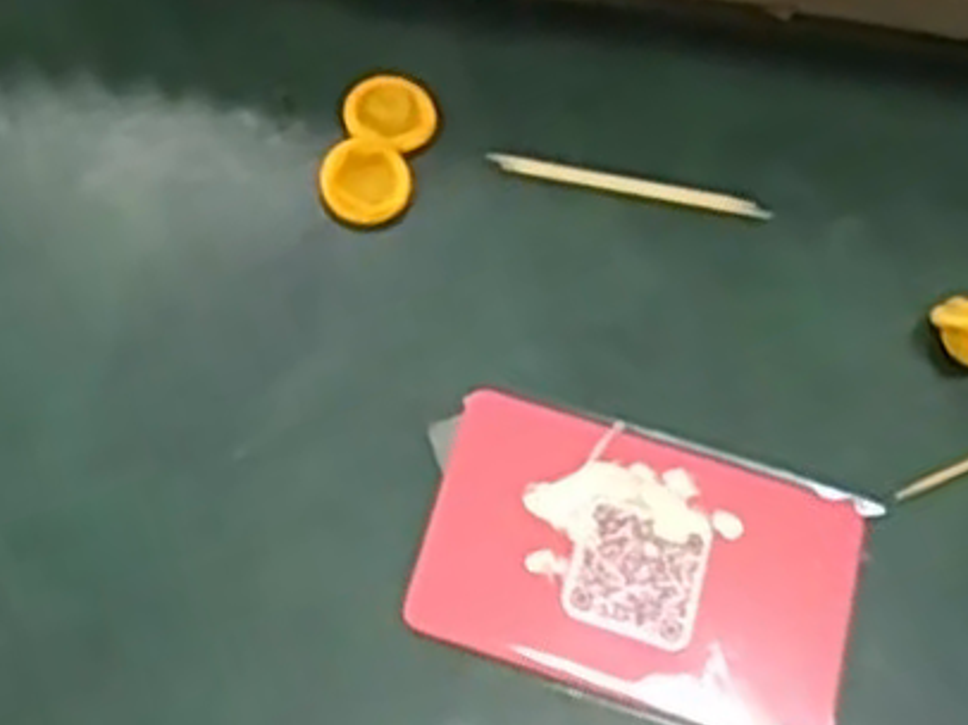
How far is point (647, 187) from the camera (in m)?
0.37
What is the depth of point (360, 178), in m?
0.36
